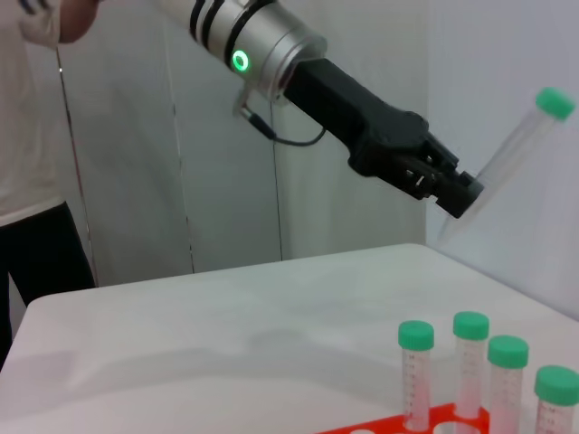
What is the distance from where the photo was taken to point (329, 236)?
151.8 cm

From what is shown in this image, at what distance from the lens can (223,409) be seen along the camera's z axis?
0.481m

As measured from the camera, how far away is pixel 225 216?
201.5cm

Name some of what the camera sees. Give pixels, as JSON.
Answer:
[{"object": "test tube", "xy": [516, 144]}, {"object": "white shirt", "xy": [35, 108]}]

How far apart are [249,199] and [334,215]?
61.0 centimetres

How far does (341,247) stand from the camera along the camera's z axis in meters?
1.439

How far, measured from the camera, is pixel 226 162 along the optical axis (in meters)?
1.955

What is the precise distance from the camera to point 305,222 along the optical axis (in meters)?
1.705

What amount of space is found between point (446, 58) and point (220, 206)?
4.275ft

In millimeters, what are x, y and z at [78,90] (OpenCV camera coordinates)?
(-716, -420, 1819)

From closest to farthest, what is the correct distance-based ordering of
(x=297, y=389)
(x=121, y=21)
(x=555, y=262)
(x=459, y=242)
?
(x=297, y=389)
(x=555, y=262)
(x=459, y=242)
(x=121, y=21)

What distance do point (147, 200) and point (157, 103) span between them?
34.5 centimetres

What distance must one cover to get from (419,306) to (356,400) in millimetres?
223

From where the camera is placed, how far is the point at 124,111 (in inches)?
73.38

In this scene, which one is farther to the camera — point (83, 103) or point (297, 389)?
point (83, 103)

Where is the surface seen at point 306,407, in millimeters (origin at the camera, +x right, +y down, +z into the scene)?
(9, 164, 477)

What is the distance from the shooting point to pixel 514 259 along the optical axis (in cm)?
72.6

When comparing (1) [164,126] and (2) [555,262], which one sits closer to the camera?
(2) [555,262]
